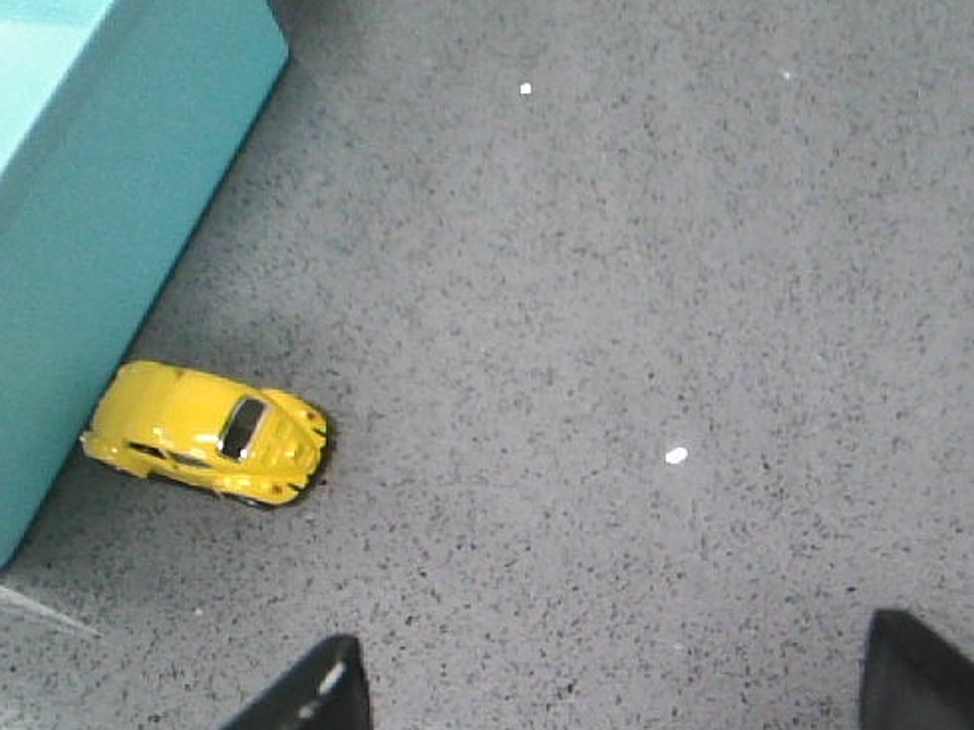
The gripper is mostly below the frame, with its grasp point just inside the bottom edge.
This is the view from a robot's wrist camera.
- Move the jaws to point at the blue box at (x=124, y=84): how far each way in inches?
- About 8.2 in left and 2.4 in up.
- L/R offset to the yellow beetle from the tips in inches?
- Something like 6.3 in left.
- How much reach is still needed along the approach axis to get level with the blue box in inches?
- Still 13.4 in.
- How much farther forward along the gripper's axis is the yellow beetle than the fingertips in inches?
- Looks like 10.2 in.
